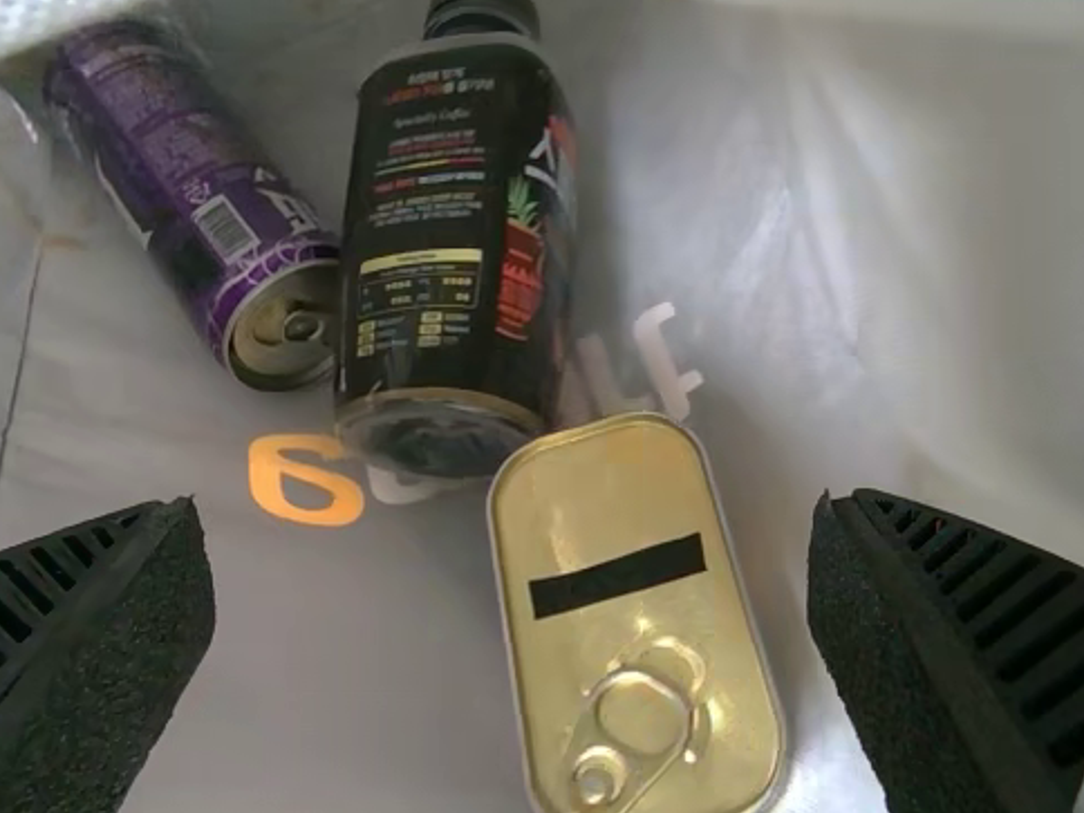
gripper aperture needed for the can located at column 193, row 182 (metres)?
0.055

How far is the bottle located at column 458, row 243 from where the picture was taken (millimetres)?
243

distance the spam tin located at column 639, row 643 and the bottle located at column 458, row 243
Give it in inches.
4.7

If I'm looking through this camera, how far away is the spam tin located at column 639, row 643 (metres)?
0.206

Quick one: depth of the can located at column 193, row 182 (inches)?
12.2

